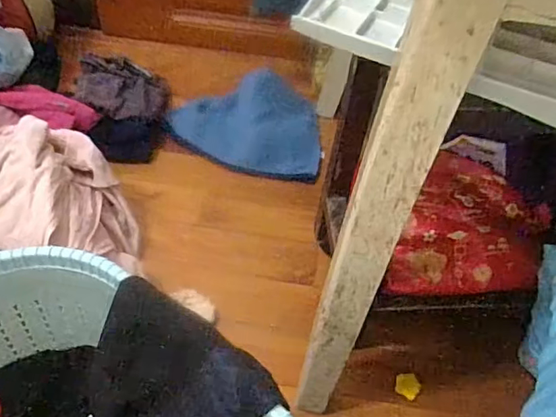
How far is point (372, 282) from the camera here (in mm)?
562

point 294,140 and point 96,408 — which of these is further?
point 294,140

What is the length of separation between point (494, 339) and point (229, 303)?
43.4 cm

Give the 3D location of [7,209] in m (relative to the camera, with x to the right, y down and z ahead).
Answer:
(-0.380, 0.001, 0.751)

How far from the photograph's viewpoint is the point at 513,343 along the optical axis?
73.0cm

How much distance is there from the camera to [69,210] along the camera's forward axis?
2.564 feet

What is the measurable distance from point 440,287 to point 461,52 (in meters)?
0.404

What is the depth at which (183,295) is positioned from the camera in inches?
32.93

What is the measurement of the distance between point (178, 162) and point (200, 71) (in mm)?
330

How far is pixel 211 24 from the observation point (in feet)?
4.128

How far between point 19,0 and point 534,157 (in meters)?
1.030

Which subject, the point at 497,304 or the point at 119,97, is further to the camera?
the point at 119,97

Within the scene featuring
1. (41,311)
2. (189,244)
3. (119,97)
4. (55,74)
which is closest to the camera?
(41,311)

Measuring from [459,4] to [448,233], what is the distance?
0.403 meters

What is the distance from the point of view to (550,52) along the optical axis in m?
0.507

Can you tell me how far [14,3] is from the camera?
1.092m

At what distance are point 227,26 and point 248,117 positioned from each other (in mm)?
280

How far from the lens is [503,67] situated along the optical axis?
18.91 inches

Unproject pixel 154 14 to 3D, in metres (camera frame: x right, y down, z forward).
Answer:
(-0.288, -0.454, 1.250)

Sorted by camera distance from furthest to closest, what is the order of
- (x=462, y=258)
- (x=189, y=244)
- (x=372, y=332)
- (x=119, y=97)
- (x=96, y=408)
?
(x=119, y=97) > (x=189, y=244) > (x=372, y=332) > (x=462, y=258) > (x=96, y=408)

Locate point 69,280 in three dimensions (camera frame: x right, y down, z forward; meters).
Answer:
(-0.198, 0.068, 0.509)

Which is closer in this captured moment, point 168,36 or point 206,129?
point 206,129

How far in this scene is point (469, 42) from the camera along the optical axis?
38.2 cm
